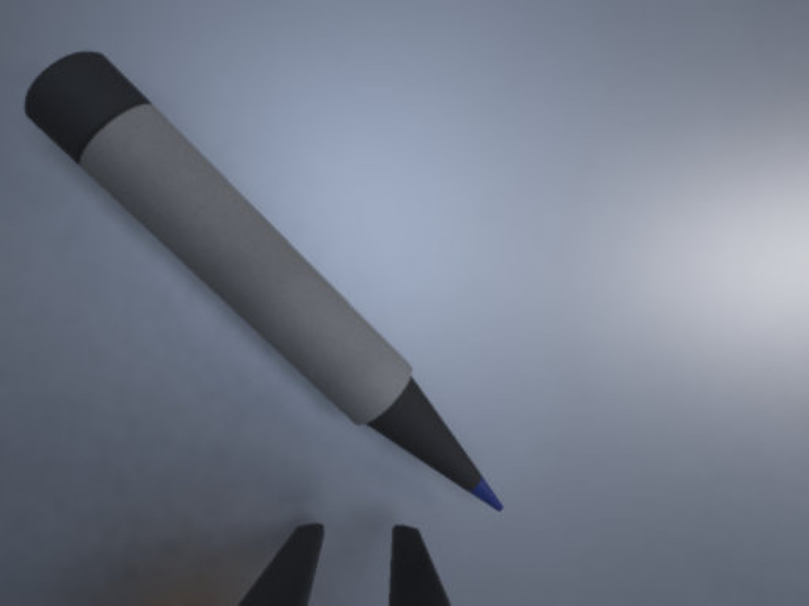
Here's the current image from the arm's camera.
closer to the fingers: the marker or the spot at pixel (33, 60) the marker
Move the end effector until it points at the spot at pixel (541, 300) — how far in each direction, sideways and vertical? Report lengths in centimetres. 4.7 centimeters to the right, 4.8 centimeters up
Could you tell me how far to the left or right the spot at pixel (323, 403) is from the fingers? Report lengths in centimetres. 0.9 centimeters to the left
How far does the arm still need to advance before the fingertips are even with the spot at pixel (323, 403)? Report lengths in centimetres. roughly 1.1 centimeters
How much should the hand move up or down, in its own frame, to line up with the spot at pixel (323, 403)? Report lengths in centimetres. 2.7 centimeters up
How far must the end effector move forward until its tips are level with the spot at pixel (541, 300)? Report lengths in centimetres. roughly 2.9 centimeters
